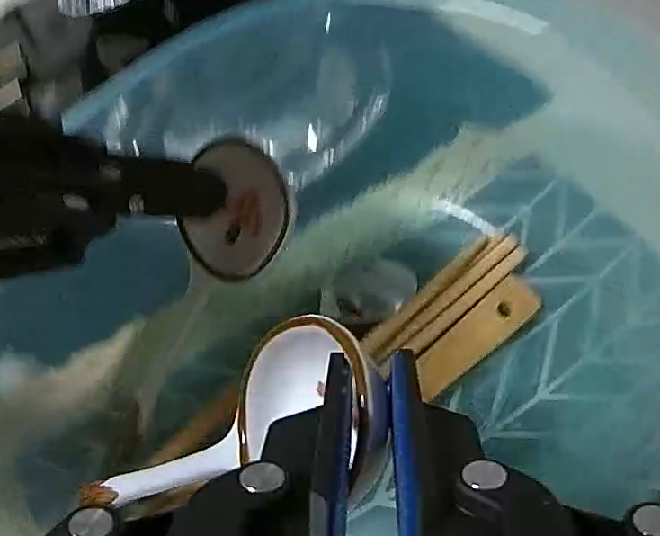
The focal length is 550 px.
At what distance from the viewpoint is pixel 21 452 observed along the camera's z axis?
0.256 meters

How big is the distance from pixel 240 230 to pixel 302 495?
0.444 feet

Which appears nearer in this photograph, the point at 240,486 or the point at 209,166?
the point at 240,486

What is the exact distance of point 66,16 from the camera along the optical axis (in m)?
0.587

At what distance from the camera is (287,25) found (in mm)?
267

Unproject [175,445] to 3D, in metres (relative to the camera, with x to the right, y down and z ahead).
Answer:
(-0.072, 0.083, 0.242)

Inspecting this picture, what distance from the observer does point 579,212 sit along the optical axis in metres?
0.265

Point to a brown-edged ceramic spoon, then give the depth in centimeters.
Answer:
(234, 209), 20.3 centimeters

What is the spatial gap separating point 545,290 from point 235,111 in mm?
205

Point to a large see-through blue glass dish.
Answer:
(623,120)

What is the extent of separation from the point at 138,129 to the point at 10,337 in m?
0.157

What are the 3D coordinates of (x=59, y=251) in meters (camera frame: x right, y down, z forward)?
(-0.067, -0.003, 0.126)

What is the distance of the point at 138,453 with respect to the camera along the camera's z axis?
247 mm

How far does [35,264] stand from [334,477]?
3.52 inches

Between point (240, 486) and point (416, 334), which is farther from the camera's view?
point (416, 334)

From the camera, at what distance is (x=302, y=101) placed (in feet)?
1.119

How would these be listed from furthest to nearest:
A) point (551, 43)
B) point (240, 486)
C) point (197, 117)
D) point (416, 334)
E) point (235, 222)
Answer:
point (551, 43), point (197, 117), point (416, 334), point (235, 222), point (240, 486)

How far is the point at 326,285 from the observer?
0.905 ft

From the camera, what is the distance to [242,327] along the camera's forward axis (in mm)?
272
